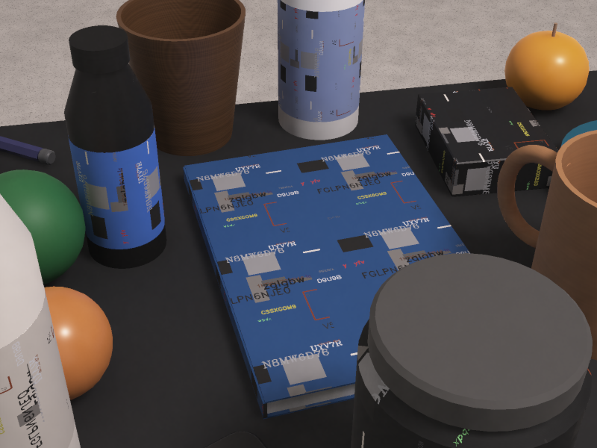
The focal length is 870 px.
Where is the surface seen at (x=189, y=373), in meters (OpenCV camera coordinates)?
(-0.057, 0.078, 0.454)

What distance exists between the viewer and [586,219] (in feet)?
1.390

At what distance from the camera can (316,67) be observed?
59.8cm

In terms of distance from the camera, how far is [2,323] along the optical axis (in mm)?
305

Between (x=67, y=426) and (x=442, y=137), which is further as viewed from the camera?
(x=442, y=137)

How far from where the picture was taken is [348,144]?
0.607 metres

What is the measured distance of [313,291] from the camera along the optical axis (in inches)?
19.16

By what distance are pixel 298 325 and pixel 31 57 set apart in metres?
2.136

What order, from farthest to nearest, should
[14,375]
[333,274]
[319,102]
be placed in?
[319,102] → [333,274] → [14,375]

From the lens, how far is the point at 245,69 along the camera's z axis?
7.726 ft

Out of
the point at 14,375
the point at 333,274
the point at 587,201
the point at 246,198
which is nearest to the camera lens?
the point at 14,375

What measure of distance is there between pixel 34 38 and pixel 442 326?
2396 millimetres

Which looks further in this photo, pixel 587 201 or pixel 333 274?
pixel 333 274

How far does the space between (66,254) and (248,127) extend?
208mm

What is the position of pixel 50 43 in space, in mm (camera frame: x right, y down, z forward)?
(-701, -509, 2470)

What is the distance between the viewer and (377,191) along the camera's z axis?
56.3 centimetres

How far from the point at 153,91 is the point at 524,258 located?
263 millimetres

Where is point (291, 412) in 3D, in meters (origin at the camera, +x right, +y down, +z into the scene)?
(-0.004, 0.094, 0.434)

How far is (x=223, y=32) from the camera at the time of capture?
0.559 metres

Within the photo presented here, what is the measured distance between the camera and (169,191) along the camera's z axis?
582 mm

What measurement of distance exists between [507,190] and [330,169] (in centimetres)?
12.7

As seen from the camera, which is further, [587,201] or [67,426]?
[587,201]

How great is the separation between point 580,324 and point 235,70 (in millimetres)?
345
